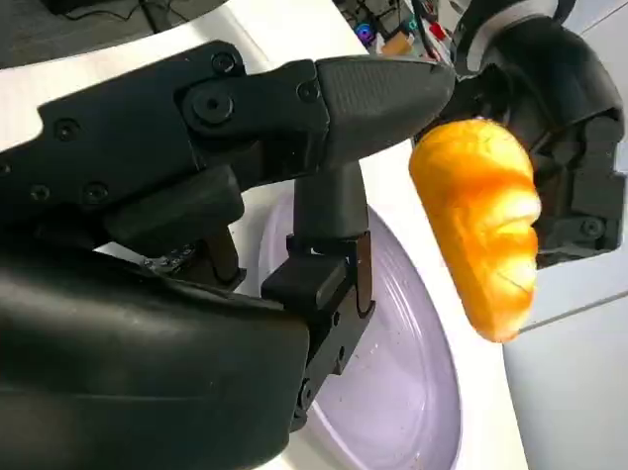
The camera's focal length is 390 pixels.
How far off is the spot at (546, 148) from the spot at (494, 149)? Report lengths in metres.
0.048 m
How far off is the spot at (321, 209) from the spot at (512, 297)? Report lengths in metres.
0.075 m
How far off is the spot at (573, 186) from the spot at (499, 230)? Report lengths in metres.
0.056 m
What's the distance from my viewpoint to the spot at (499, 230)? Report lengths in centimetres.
13.4 cm
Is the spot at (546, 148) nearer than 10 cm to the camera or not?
no
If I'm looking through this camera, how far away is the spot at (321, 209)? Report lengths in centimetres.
12.5 cm
